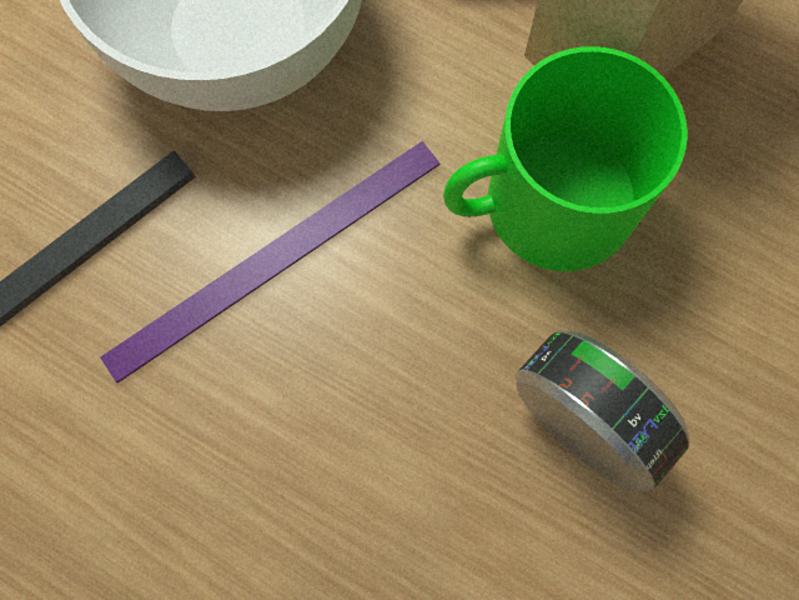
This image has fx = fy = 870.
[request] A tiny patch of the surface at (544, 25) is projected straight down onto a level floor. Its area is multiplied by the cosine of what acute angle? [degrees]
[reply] approx. 90°
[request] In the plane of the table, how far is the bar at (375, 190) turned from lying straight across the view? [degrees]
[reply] approx. 36°
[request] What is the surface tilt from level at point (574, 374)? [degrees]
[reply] approx. 31°
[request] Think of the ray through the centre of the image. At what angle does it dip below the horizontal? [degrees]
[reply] approx. 75°
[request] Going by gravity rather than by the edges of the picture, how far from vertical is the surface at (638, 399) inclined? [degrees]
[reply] approx. 82°
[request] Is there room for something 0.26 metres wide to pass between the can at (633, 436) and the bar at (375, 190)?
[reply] no
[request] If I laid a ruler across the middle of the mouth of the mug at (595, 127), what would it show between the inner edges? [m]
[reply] approx. 0.08 metres
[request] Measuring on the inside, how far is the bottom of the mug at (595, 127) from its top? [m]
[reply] approx. 0.09 metres
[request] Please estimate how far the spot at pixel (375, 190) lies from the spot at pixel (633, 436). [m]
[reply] approx. 0.21 metres
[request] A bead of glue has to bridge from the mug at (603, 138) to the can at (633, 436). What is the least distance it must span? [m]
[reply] approx. 0.05 metres
